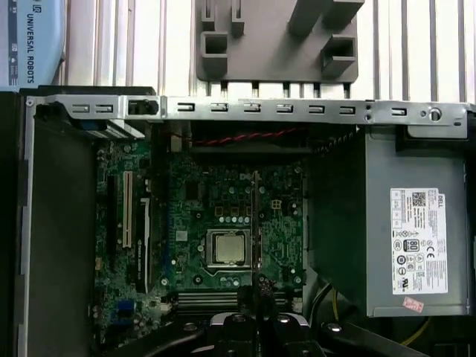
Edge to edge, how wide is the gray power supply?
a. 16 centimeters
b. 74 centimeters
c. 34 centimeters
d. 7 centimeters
a
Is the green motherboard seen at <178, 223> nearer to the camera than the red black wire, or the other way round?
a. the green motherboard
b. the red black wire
b
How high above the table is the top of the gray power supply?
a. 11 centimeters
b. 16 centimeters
b
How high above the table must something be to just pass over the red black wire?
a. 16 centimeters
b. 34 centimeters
a
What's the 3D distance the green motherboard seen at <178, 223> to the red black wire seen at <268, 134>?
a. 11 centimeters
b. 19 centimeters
b
